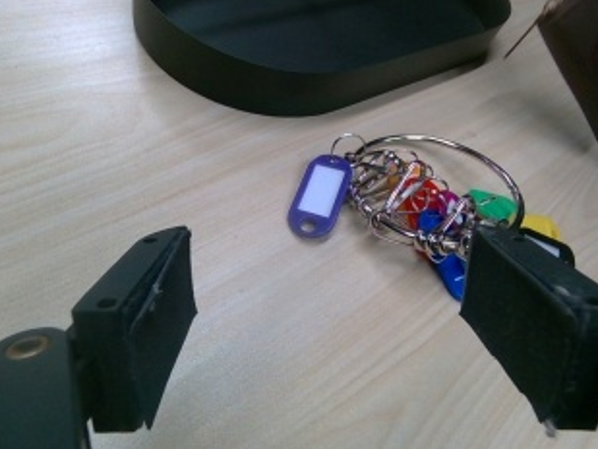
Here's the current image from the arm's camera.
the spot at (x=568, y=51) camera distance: 26 cm
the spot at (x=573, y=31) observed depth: 25 cm
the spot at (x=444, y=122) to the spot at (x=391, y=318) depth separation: 9 cm
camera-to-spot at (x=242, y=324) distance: 16 cm
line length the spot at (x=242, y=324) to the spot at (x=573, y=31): 26 cm
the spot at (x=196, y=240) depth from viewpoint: 17 cm
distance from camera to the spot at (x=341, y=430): 15 cm
